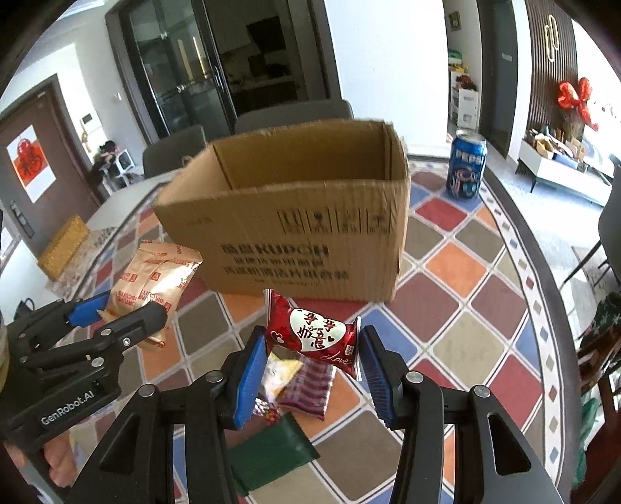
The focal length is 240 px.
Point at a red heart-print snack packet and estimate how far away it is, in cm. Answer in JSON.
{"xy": [314, 333], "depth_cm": 10.8}
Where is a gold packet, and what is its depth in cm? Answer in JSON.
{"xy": [155, 279], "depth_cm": 13.0}
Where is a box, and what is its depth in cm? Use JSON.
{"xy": [294, 232], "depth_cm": 18.5}
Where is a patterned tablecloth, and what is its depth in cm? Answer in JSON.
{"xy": [458, 302], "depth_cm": 23.3}
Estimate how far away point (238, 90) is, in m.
2.581
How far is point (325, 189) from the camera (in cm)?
14.9
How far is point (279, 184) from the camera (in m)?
0.314
